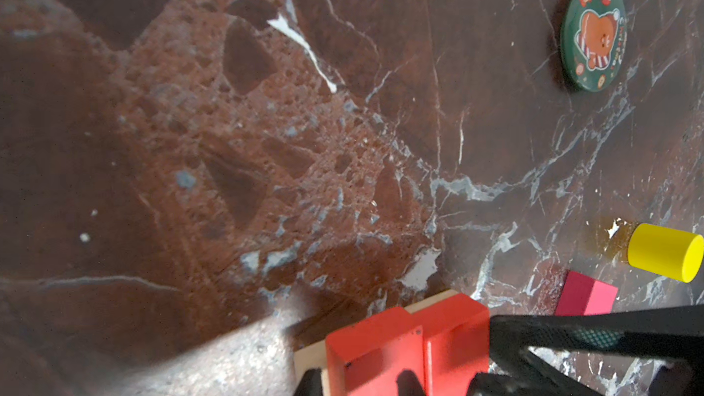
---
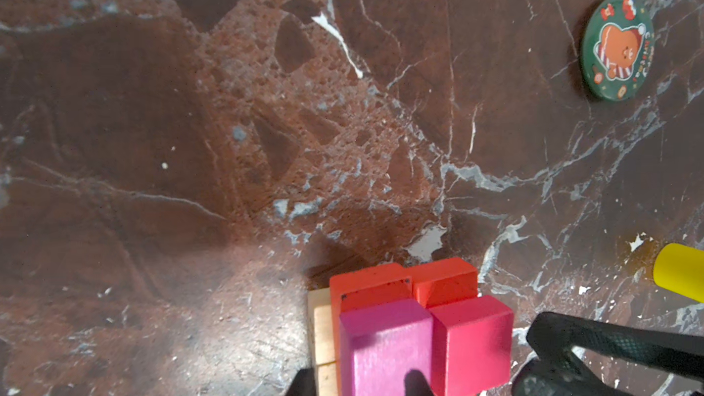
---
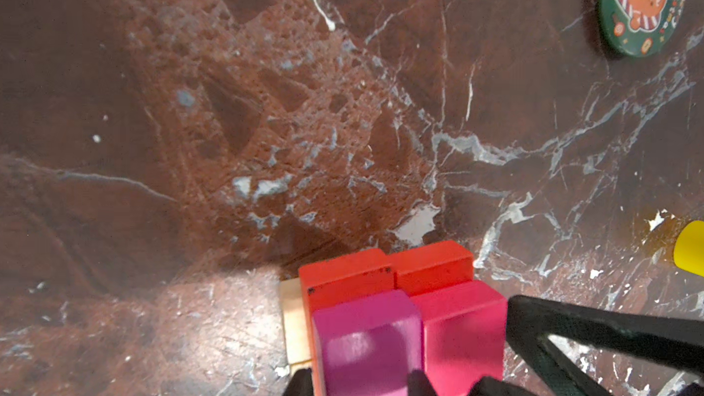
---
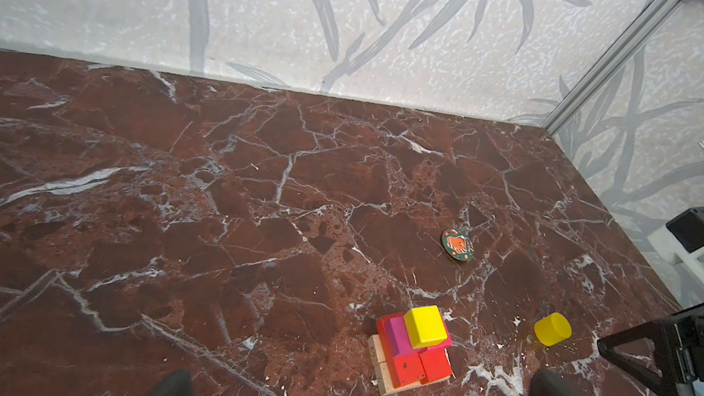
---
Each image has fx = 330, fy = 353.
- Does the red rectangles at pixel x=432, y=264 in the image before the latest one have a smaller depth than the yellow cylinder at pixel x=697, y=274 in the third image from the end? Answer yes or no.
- yes
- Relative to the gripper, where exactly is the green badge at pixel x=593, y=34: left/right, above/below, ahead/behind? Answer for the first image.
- 112 millimetres right, 83 millimetres up, 114 millimetres forward
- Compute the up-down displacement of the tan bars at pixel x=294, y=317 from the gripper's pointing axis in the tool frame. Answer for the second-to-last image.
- 2 millimetres up
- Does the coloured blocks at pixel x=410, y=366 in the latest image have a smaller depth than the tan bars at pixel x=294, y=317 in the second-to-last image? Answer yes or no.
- no
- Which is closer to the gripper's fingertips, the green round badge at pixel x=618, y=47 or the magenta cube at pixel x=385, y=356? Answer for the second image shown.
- the magenta cube
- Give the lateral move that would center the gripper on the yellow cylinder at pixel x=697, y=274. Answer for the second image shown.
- 209 millimetres right
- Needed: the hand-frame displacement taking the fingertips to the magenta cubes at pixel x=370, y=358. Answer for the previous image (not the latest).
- 2 millimetres right, 9 millimetres up, 4 millimetres forward
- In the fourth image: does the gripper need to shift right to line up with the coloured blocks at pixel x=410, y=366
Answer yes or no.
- yes
